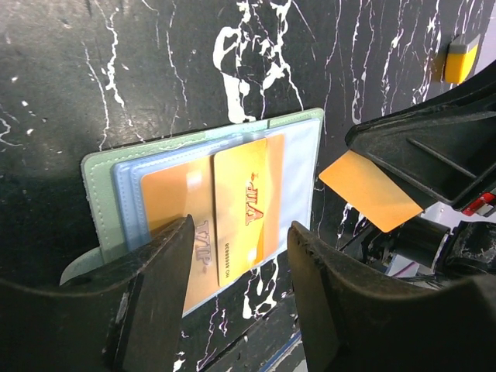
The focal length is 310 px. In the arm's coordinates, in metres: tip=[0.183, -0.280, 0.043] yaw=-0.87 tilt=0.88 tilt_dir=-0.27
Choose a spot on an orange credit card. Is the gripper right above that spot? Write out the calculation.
Orange credit card: at (368, 198)
Going straight down, the gripper lands at: (212, 212)
Gap right in the picture ≈ 0.125 m
Gap up in the picture ≈ -0.022 m, ignoring height (the point only appears above the landing spot because of the viewpoint)
Picture right, in the arm's axes = (cos(yaw), sin(yaw)) = (cos(-0.87), sin(-0.87)) = (0.645, -0.764)
Picture up, in the arm's axes = (-sin(yaw), cos(yaw)) = (0.764, 0.645)
Move = gap right × picture right + gap up × picture up = 0.125 × (0.645, -0.764) + (-0.022) × (0.764, 0.645) = (0.064, -0.110) m
New position = tip + move = (0.183, -0.280) + (0.064, -0.110) = (0.247, -0.390) m
Length of the move = √(0.064² + (-0.110)²) = 0.127 m
Lined up (within 0.02 m)? 0.127 ≥ 0.02, so no
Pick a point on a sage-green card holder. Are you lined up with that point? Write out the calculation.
Sage-green card holder: at (97, 174)
Going straight down, the gripper lands at: (212, 212)
Gap right in the picture ≈ -0.051 m
Gap up in the picture ≈ 0.033 m
Picture right, in the arm's axes = (cos(yaw), sin(yaw)) = (cos(-0.87), sin(-0.87)) = (0.645, -0.764)
Picture up, in the arm's axes = (-sin(yaw), cos(yaw)) = (0.764, 0.645)
Move = gap right × picture right + gap up × picture up = -0.051 × (0.645, -0.764) + 0.033 × (0.764, 0.645) = (-0.008, 0.060) m
New position = tip + move = (0.183, -0.280) + (-0.008, 0.060) = (0.175, -0.220) m
Length of the move = √((-0.008)² + 0.060²) = 0.061 m
Lined up (within 0.02 m)? 0.061 ≥ 0.02, so no
